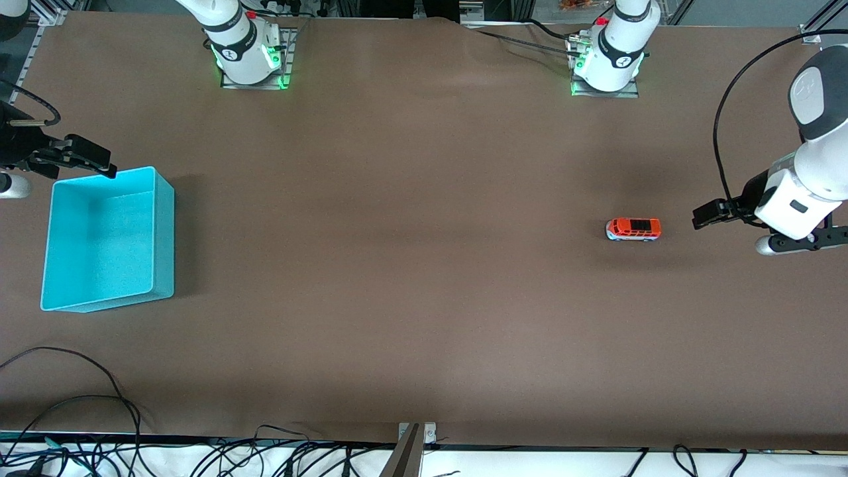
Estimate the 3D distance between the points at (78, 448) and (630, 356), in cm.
127.2
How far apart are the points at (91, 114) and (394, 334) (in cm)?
106.9
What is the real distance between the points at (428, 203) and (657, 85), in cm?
76.1
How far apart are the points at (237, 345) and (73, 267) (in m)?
0.465
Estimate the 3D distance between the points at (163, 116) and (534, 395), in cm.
123.8
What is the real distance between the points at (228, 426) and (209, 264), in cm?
38.9
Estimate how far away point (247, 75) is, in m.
1.226
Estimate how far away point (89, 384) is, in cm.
99.4
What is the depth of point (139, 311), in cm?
104.7
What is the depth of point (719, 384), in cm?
99.5
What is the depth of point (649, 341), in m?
1.026
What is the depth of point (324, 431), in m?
0.959
